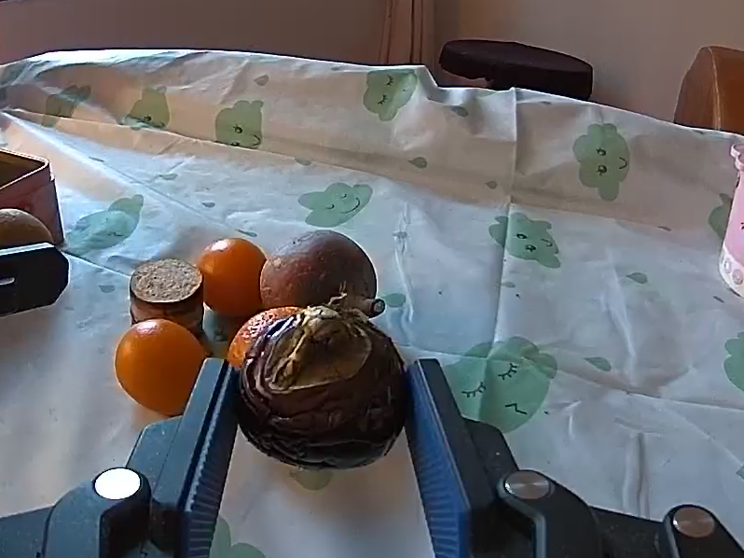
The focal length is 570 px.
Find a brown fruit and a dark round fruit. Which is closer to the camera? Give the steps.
Brown fruit: pixel (1, 229), depth: about 15.8 cm
Dark round fruit: pixel (322, 393), depth: about 10.7 cm
Compare the depths: 10.7 < 15.8
Closer to the camera: dark round fruit
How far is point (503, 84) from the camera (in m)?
1.966
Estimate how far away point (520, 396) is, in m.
0.214
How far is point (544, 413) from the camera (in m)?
0.206
